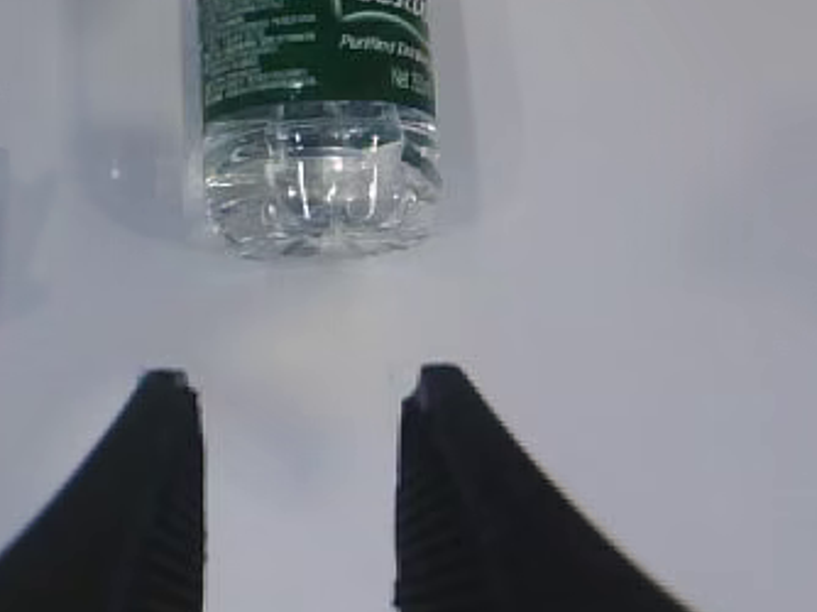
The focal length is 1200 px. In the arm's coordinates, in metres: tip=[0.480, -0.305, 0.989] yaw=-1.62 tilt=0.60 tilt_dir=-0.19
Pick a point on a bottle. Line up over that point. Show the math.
Bottle: at (316, 64)
Spot straight below the gripper: (209, 377)
Error right in the picture ≈ 0.022 m
Error up in the picture ≈ 0.073 m
Picture right, in the arm's axes = (cos(yaw), sin(yaw)) = (cos(-1.62), sin(-1.62)) = (-0.049, -0.999)
Picture up, in the arm's axes = (-sin(yaw), cos(yaw)) = (0.999, -0.049)
Move = error right * picture right + error up * picture up = 0.022 * (-0.049, -0.999) + 0.073 * (0.999, -0.049) = (0.072, -0.026) m
Goal = tip + move = (0.480, -0.305) + (0.072, -0.026) = (0.552, -0.331) m
Length of the move = sqrt(0.072^2 + (-0.026)^2) = 0.077 m
Lined up before the move (within 0.02 m)? 0.077 >= 0.02, so no
